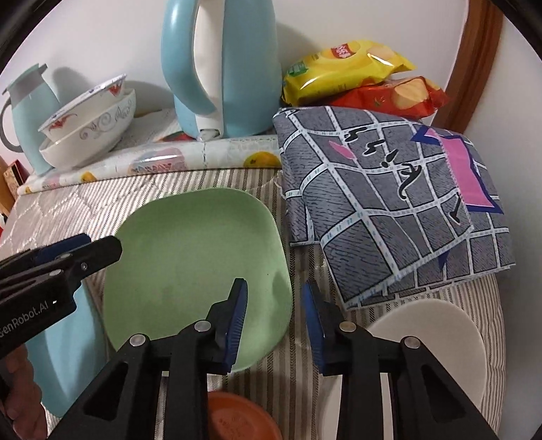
In this image, the depth of pixel <331, 75> is roughly 0.223 m.
Comparing how far the blue kettle located at <220, 67> and the white bowl located at <433, 336> are from the camera, the nearer is the white bowl.
In this photo, of pixel <226, 177> and the green plate located at <197, 258>, the one closer to the camera is the green plate located at <197, 258>.
